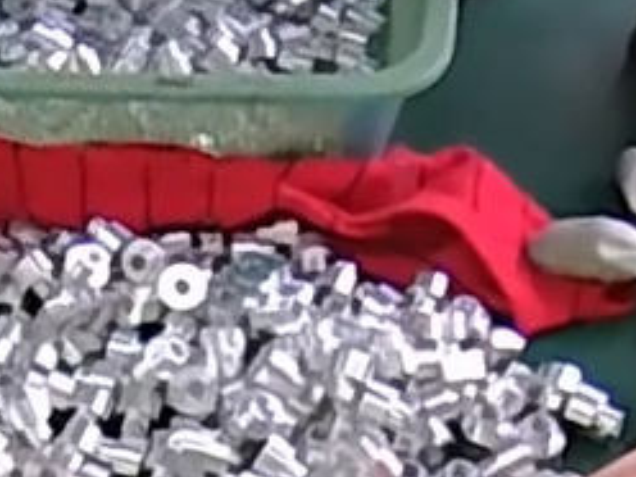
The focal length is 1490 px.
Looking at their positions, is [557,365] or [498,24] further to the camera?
[498,24]

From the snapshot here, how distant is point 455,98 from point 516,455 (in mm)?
239

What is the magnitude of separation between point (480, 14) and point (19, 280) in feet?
0.93

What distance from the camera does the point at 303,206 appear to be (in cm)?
57.5

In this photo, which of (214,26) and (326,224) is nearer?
(326,224)

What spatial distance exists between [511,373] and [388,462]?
6.4 centimetres

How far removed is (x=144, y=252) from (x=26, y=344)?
5.6 centimetres

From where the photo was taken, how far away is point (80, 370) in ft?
1.76

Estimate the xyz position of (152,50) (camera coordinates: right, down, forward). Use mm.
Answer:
(-72, -82, 642)

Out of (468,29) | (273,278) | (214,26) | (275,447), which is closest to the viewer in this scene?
(275,447)

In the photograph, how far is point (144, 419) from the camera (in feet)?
1.71

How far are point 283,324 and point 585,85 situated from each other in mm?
230

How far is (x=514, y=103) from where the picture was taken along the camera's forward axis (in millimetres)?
702

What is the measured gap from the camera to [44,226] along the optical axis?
0.59 metres

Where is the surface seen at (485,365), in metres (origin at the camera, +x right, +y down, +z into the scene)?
(0.058, 0.044, 0.539)

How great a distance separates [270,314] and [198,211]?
0.06 metres

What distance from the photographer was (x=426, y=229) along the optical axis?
1.914 feet

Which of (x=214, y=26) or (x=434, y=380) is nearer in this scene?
(x=434, y=380)

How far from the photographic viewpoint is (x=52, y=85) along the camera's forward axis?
1.911ft

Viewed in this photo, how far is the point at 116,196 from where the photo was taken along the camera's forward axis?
0.57m

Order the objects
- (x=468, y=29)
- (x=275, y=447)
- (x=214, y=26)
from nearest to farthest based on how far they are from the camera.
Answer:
1. (x=275, y=447)
2. (x=214, y=26)
3. (x=468, y=29)

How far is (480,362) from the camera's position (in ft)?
1.77

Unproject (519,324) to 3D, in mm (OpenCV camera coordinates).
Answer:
(73, 31, 563)
